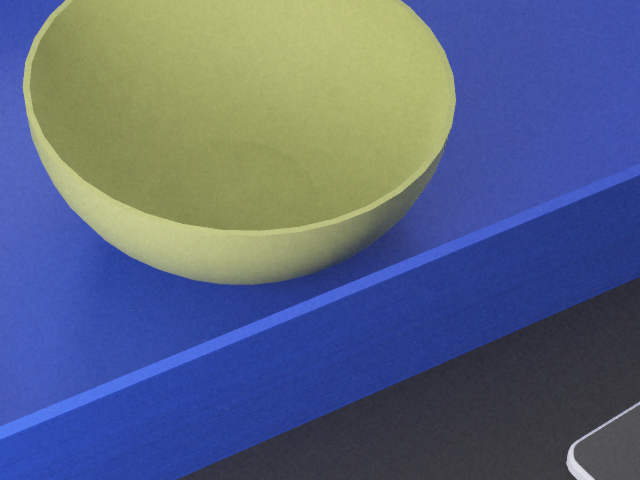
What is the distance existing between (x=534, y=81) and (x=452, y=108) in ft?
0.48

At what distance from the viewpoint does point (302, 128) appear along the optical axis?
1.07 m

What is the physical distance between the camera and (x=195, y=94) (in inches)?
42.34

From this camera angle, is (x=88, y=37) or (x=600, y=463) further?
(x=88, y=37)

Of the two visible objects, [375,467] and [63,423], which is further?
[375,467]

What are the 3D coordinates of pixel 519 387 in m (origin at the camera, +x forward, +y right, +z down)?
(0.978, 0.090, 0.067)

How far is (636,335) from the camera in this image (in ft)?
3.30

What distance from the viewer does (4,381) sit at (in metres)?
0.96

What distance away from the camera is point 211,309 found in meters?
1.00

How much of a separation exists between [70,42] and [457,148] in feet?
0.66

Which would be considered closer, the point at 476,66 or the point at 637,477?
the point at 637,477

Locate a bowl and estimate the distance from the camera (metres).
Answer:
(239,127), 1.074 metres

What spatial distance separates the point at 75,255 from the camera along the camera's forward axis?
101.4cm

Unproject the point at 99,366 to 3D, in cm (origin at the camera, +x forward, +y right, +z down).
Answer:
(96.7, -9.9, 5.7)

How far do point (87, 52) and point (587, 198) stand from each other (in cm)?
25.5

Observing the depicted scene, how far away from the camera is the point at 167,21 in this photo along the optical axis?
106.7 cm

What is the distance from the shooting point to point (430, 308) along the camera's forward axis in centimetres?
95.0

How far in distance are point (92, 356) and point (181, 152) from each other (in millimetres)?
136
